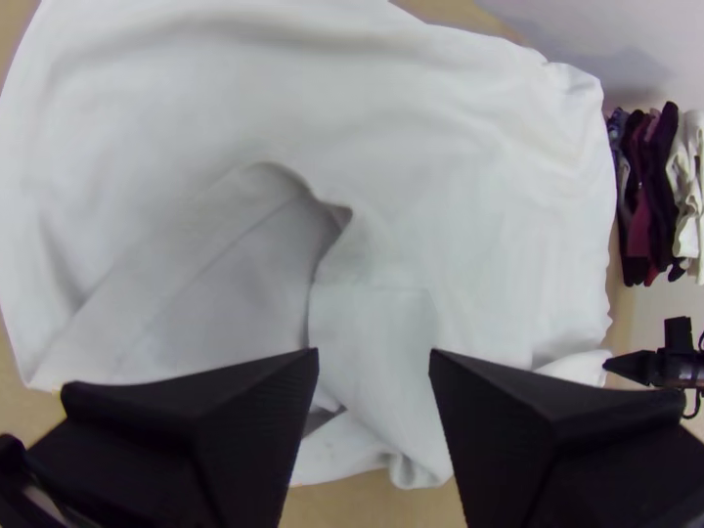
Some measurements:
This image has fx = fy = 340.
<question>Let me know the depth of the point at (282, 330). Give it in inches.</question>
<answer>6.5 in</answer>
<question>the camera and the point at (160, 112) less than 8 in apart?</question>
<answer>yep</answer>
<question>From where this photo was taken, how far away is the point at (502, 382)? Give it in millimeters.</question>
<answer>62 mm</answer>
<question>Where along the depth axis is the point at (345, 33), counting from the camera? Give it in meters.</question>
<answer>0.173 m</answer>
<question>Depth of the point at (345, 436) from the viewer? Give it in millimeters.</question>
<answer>184 mm</answer>
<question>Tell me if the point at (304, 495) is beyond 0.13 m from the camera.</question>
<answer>yep</answer>
